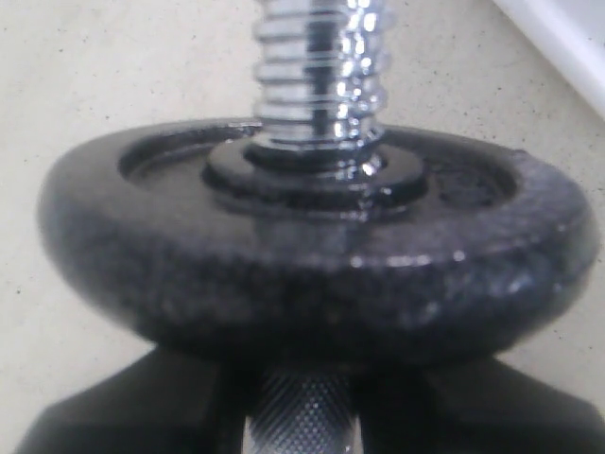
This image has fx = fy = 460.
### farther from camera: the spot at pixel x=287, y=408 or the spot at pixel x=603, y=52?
the spot at pixel x=603, y=52

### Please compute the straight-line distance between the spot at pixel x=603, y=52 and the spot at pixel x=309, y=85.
~12.4cm

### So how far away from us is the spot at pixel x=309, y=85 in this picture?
~8.9cm

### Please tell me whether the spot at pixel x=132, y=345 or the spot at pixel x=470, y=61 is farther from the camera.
the spot at pixel x=132, y=345

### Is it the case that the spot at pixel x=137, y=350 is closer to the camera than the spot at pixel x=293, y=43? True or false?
false

